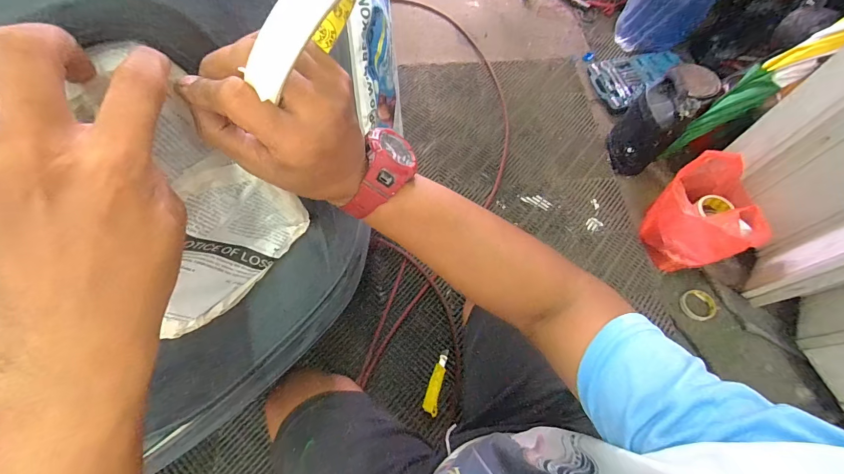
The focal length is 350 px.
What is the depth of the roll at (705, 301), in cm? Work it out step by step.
Opposite edges: (679, 305), (717, 305)
Real span across the view ~ 11.3 cm
Span in the image = 717 - 679 = 38 px
Depth = focal length * real span / span in the image = 350 * 11.3 / 38 = 104.1 cm
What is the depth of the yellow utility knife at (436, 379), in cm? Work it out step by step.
Opposite edges: (444, 350), (431, 417)
Real span across the view ~ 17.9 cm
Span in the image = sqrt((444 - 431)**2 + (417 - 350)**2) = 68 px
Depth = focal length * real span / span in the image = 350 * 17.9 / 68 = 92.1 cm
